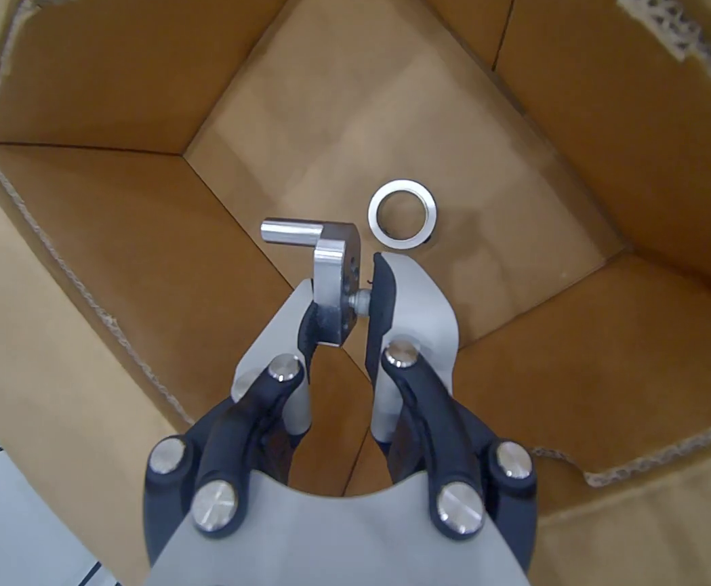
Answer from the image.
Operator: Ranking point column 102, row 307 and point column 357, row 183 by distance from the camera, which comes out farther?
Robot: Point column 357, row 183.
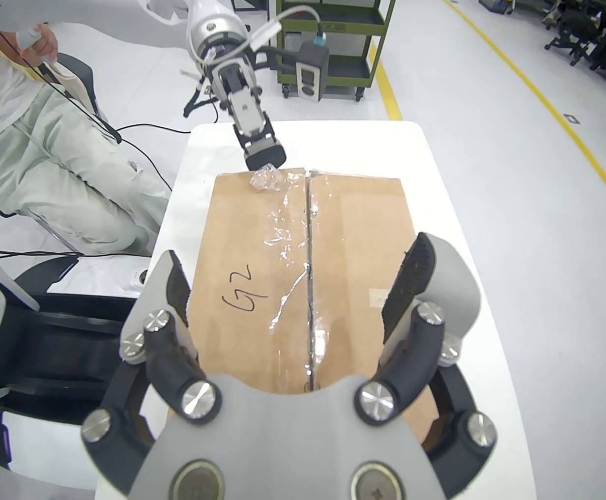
Operator: Ranking point column 423, row 287 and point column 252, row 371 by distance from the camera, which comes out farther?
Robot: Point column 252, row 371.
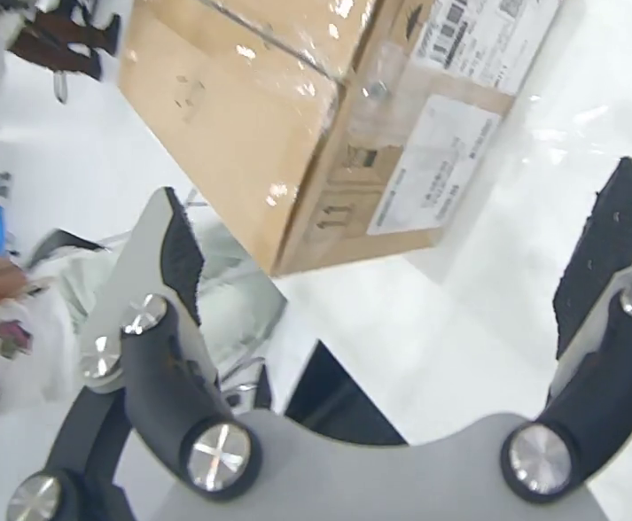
Operator: Ranking point column 27, row 158 and point column 395, row 240 by distance from the camera, which comes out farther?
Robot: Point column 27, row 158.
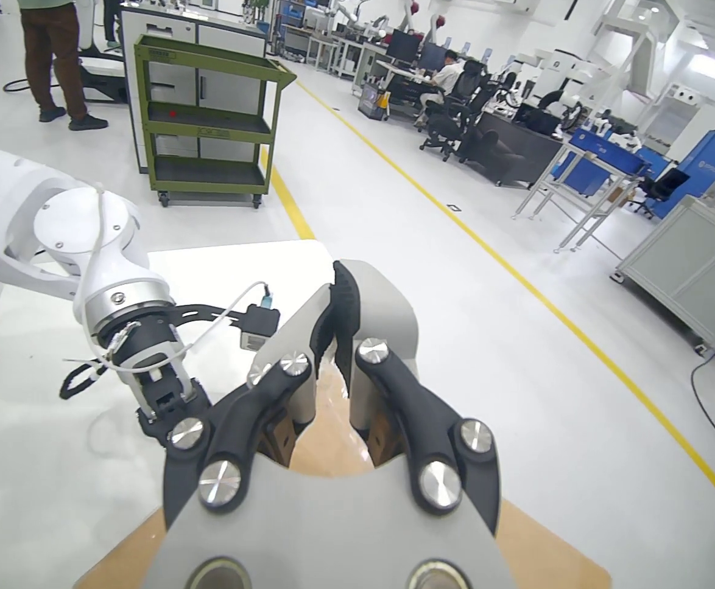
Operator: Ranking point column 524, row 483 and point column 429, row 171 by distance from the camera, which comes out farther?
Robot: Point column 429, row 171.
